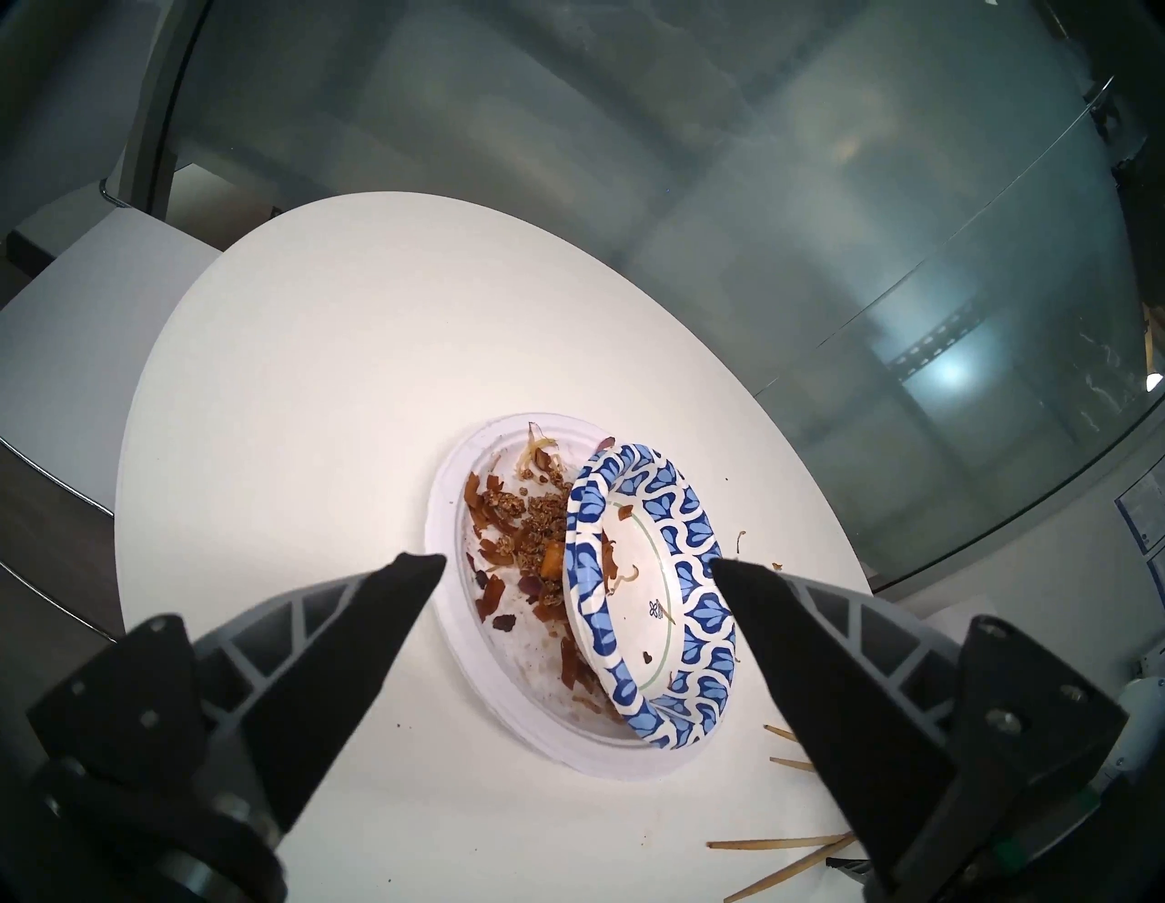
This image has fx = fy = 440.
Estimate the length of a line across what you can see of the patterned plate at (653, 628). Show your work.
True size ≈ 16.8 cm
Edge pixels: (618, 444), (675, 748)
Apparent size = √((675 - 618)² + (748 - 444)²) = 309 px
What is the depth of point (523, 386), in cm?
39.7
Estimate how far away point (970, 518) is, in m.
1.40
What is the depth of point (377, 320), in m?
0.33
